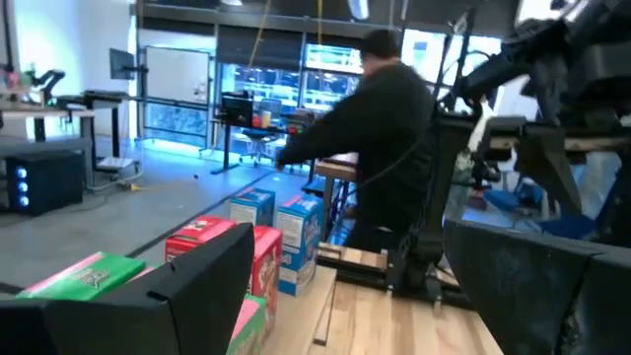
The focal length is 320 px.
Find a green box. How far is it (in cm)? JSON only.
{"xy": [254, 311], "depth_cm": 28.8}
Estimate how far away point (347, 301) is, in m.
0.705
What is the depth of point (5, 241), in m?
2.099
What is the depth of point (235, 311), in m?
0.089
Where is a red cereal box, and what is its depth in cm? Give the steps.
Position in the image: (207, 227)
Edges: (166, 248), (222, 219)
Size in pixels = sqrt((222 - 166)^2 + (248 - 219)^2) = 63 px
Physical size ≈ 6.7 cm
Distance = focal length * physical size / size in pixels = 320 * 6.7 / 63 = 34.0 cm
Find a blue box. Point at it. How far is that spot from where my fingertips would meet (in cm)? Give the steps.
Where the fingertips would meet: pixel (347, 236), depth ≈ 11.0 cm
Blue box: pixel (301, 212), depth ≈ 41.9 cm
Ahead = object depth - fingertip depth = 41.9 - 11.0 = 30.9 cm
Right of the fingertips ≈ -3.2 cm
Down from the fingertips ≈ 2.3 cm
Straight-line distance = sqrt(ahead^2 + right^2 + down^2) = sqrt(30.9^2 + (-3.2)^2 + 2.3^2) = 31.2 cm
